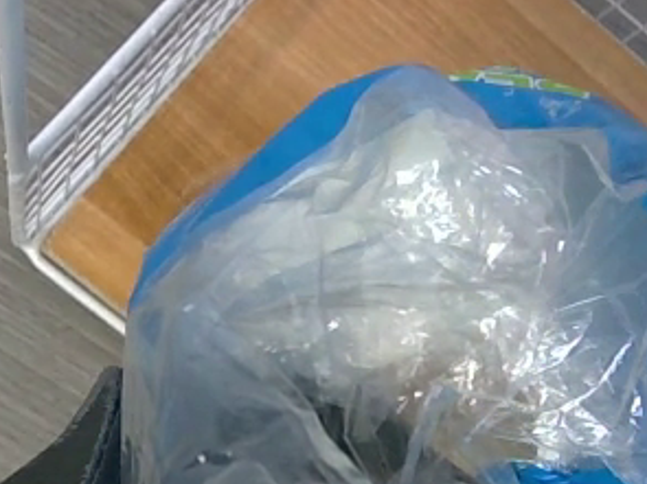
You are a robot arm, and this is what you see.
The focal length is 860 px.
<question>I need to know which is nearer the camera, the spot at pixel [58, 5] or the spot at pixel [321, 206].</question>
<answer>the spot at pixel [321, 206]</answer>
<question>I need to know which is nearer the camera, the spot at pixel [231, 298] or the spot at pixel [244, 47].</question>
<answer>the spot at pixel [231, 298]</answer>
<question>I need to know which is nearer the camera, the spot at pixel [455, 136] or the spot at pixel [58, 193].</question>
<answer>the spot at pixel [455, 136]</answer>
